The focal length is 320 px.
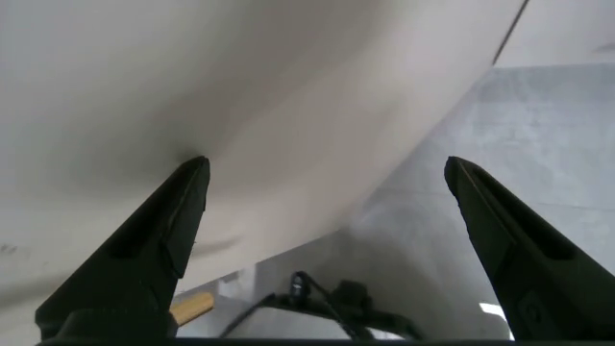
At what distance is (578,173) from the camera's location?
599 mm

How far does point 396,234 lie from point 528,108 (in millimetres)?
372

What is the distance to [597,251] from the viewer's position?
1.889 feet

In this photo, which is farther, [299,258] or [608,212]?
[299,258]

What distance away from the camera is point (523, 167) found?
0.633 metres

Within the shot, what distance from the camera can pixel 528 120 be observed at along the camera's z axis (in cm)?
62.8

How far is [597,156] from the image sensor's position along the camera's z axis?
0.588 m

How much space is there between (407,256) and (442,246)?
76 millimetres

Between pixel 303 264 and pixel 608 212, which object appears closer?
pixel 608 212

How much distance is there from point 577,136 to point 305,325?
62.1 cm

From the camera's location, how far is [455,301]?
65.1 cm

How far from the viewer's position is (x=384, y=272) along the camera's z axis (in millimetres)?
713

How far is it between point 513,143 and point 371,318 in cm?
45.4

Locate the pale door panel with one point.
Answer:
[240,96]

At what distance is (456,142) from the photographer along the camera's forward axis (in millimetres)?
678

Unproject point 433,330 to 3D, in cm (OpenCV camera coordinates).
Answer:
(27.2, 33.6, 66.1)

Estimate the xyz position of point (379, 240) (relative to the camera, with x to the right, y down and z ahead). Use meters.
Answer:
(0.168, 0.157, 0.720)
